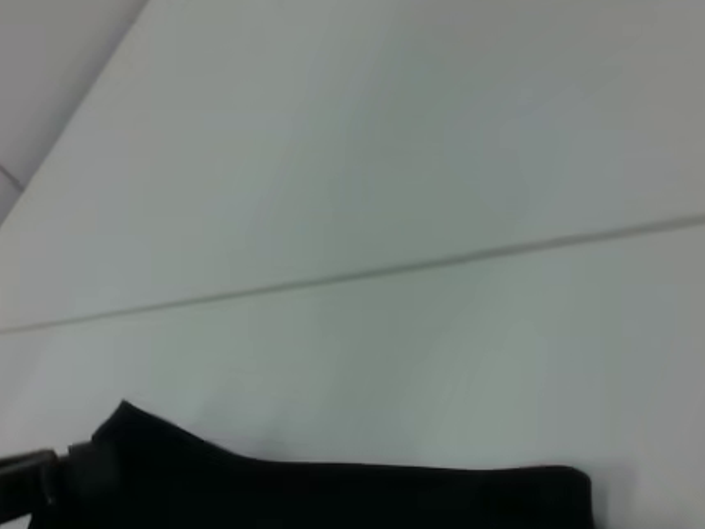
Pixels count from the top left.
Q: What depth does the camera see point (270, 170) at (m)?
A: It's roughly 0.632 m from the lens.
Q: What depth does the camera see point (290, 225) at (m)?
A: It's roughly 0.570 m from the lens.
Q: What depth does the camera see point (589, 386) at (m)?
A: It's roughly 0.364 m from the lens.
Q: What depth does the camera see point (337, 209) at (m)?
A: It's roughly 0.551 m from the lens.
